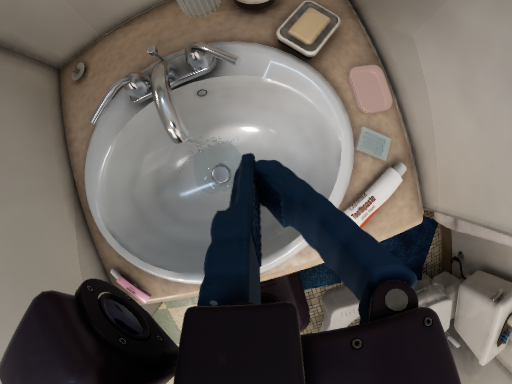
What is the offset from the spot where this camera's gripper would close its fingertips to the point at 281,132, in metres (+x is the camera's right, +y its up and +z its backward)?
(0.049, 0.098, -0.242)

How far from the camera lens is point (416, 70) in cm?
25.3

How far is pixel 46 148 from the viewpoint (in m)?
0.314

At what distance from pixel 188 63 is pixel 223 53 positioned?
0.261 ft

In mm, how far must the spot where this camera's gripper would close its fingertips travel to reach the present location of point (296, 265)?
236

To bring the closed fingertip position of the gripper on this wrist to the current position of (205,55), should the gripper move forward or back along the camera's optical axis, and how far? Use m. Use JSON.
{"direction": "forward", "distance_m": 0.090}

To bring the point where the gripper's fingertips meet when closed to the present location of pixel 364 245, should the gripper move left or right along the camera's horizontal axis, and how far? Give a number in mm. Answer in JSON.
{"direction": "right", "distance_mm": 50}

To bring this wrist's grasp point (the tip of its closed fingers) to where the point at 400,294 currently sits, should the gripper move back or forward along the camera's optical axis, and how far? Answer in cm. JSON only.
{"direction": "back", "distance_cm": 12.5}

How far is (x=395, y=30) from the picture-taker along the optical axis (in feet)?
0.825

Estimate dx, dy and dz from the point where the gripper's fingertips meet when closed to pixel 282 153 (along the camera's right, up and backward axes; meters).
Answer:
(0.053, 0.059, -0.261)

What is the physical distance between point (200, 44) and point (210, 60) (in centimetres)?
5.4

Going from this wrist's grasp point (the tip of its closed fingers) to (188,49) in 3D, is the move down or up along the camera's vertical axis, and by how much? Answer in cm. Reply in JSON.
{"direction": "up", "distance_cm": 18.5}

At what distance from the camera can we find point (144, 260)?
380 mm

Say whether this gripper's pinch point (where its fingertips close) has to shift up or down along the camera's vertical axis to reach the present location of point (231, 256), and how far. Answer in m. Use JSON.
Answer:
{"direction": "down", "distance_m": 0.049}

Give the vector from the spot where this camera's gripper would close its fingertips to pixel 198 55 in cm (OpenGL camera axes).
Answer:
(-8.3, 17.6, -8.1)

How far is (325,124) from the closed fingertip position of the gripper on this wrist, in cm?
20.3

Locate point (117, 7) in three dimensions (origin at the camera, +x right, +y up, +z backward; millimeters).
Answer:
(-267, 356, -288)

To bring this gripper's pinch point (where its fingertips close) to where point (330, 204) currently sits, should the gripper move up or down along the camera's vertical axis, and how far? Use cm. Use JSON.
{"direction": "down", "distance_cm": 2.6}

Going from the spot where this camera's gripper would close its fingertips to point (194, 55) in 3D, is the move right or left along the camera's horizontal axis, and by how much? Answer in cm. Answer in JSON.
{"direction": "left", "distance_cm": 8.9}
